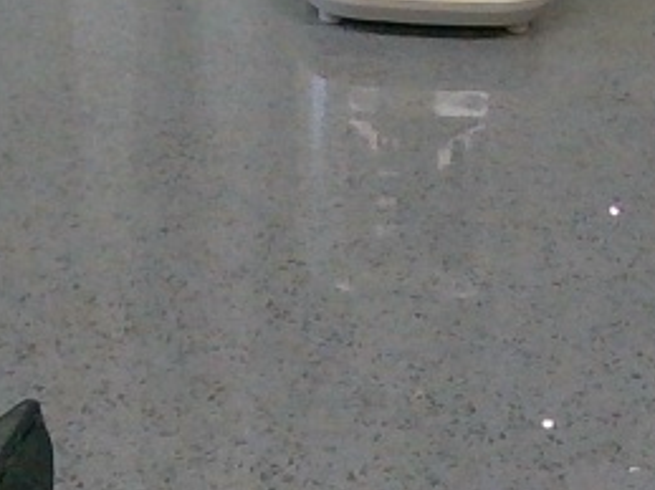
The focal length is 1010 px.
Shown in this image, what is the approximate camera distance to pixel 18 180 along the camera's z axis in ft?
1.436

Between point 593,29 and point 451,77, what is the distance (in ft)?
0.384

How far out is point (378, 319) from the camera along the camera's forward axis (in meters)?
0.358

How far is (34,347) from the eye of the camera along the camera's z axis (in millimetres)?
344

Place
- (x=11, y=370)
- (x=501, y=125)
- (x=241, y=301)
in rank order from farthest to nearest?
1. (x=501, y=125)
2. (x=241, y=301)
3. (x=11, y=370)

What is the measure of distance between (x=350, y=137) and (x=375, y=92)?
5.5cm

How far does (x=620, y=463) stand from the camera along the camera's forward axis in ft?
0.978

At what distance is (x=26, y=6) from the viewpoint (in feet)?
2.018

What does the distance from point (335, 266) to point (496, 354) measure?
0.076 meters

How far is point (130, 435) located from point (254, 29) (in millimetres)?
334

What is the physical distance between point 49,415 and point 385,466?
10.6 cm

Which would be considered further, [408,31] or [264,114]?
[408,31]

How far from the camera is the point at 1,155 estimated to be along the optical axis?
18.00 inches

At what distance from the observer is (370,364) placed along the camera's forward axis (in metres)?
0.336

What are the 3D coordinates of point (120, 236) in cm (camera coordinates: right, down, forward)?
(-8.1, -0.4, 40.2)

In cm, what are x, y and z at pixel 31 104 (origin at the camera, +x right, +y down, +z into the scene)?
(-14.5, -6.9, 50.0)

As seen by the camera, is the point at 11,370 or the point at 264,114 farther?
the point at 264,114

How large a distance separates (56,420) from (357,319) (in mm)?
107

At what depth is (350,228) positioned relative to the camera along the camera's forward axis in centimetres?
40.8

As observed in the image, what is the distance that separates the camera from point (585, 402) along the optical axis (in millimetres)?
321

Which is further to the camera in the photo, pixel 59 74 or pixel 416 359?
pixel 59 74

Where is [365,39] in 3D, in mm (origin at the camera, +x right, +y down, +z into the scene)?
(22, -119, 579)

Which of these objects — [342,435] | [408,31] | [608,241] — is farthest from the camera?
[408,31]
